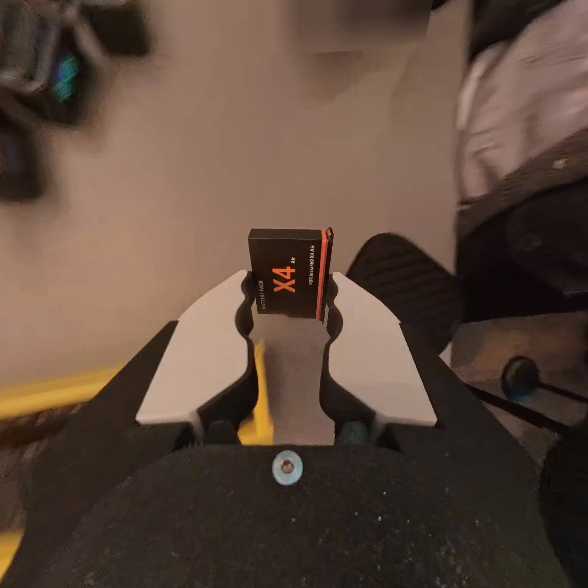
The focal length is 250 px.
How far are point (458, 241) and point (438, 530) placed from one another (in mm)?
410

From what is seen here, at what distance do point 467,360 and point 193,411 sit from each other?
3.703 ft

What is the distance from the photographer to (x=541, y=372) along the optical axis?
1475 millimetres

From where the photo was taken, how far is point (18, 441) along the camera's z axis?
192 mm

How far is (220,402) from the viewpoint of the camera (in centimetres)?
6.5

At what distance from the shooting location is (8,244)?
23.2cm

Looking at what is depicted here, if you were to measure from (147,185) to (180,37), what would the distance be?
0.518ft

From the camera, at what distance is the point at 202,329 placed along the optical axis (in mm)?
87

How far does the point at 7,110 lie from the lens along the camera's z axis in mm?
209

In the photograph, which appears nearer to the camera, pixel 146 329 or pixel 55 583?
pixel 55 583

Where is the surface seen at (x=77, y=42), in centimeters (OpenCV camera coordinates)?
(-19.0, -22.1, 21.9)

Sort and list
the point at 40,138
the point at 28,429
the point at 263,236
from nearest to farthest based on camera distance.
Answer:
the point at 263,236
the point at 28,429
the point at 40,138

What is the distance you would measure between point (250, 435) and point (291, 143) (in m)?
0.33

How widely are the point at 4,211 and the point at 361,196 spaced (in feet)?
1.22

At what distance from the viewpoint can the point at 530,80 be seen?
29.0 centimetres

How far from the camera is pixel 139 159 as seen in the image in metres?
0.26

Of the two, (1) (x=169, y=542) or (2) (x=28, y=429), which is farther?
(2) (x=28, y=429)

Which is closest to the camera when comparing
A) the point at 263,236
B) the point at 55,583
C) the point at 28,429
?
the point at 55,583

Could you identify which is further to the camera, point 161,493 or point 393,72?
point 393,72

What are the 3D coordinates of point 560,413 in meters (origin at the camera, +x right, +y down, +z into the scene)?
(1.576, 0.709, 1.517)

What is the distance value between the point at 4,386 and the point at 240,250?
0.844 ft

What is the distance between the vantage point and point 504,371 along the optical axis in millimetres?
1374

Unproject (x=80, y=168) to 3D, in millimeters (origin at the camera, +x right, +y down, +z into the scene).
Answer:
(-208, -122, 244)
